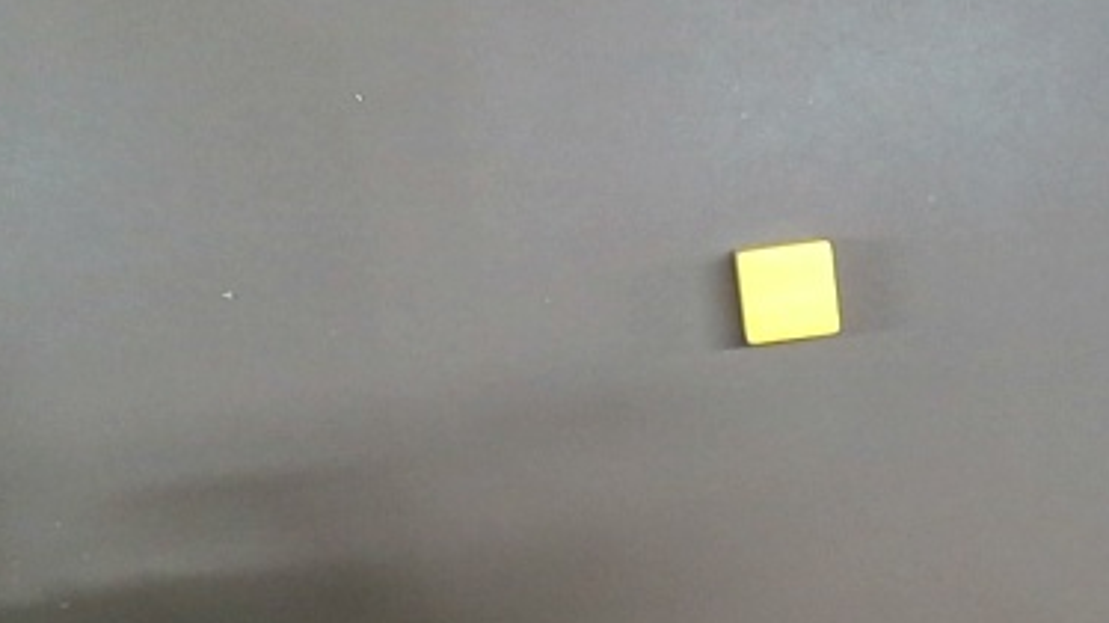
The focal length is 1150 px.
The block at <784, 289> width? (in m)
0.054 m

The block at <784, 289> — depth? (in m)
0.631 m

